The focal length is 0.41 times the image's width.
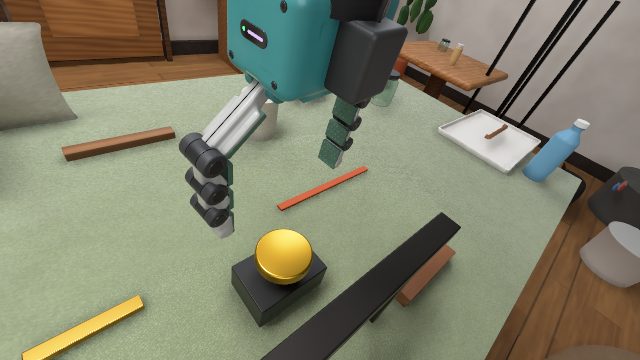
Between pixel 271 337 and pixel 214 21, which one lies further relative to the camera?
pixel 214 21

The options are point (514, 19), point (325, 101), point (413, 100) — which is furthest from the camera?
point (514, 19)

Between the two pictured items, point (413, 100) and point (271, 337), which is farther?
point (413, 100)

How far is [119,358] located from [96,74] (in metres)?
2.912

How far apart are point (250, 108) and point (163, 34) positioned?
10.835 feet

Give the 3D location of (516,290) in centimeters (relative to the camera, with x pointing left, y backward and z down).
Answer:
(-41.7, -58.9, 23.4)

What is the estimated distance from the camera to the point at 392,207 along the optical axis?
0.699m

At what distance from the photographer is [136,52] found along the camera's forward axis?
2.679m

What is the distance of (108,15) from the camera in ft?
7.799

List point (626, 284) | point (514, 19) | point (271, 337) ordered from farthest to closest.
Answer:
point (514, 19), point (626, 284), point (271, 337)

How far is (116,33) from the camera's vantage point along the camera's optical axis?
2.486 metres

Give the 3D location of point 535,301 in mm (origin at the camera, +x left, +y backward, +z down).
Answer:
(-1265, -1631, 713)

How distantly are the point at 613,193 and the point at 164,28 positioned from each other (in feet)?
14.092

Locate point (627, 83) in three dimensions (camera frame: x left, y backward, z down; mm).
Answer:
(-2907, -2627, -912)

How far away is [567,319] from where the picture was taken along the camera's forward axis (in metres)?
1.585

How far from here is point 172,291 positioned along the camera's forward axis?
0.443 meters

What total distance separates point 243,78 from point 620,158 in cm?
378.3

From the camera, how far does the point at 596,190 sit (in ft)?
9.190

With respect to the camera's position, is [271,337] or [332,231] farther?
[332,231]

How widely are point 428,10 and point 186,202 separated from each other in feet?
12.464

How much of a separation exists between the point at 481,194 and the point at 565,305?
146.8 cm

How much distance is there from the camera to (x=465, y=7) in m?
3.388

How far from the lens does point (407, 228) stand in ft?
2.153
